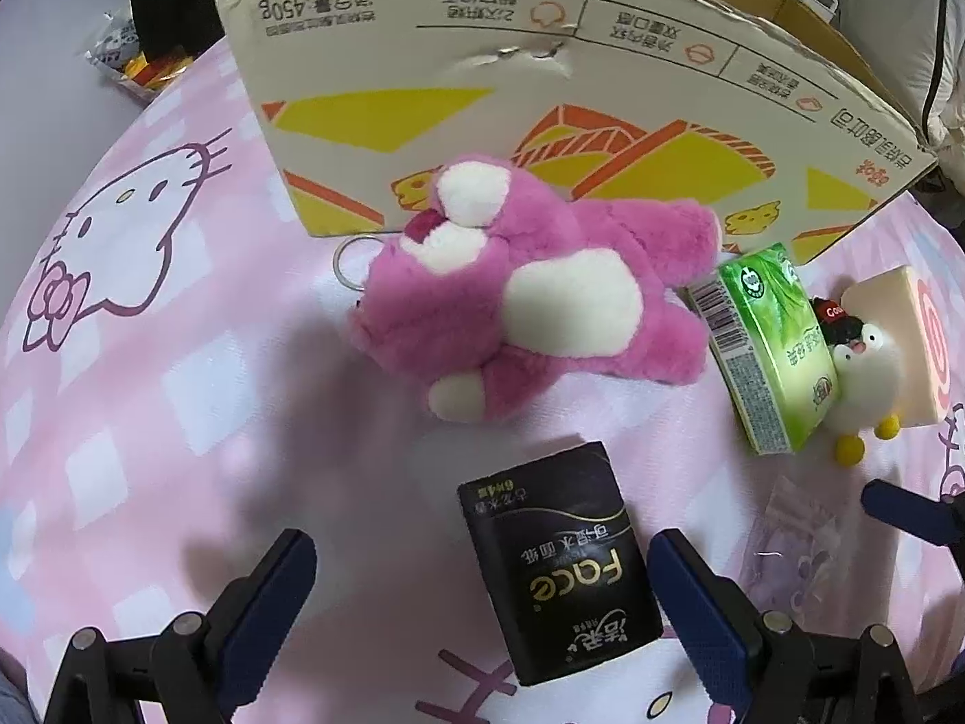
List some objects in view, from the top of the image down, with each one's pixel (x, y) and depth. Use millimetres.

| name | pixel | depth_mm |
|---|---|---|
| pink plush bear | [500, 290] | 110 |
| green tissue pack | [768, 344] | 124 |
| black tissue pack | [560, 557] | 111 |
| clear plastic bag | [788, 567] | 135 |

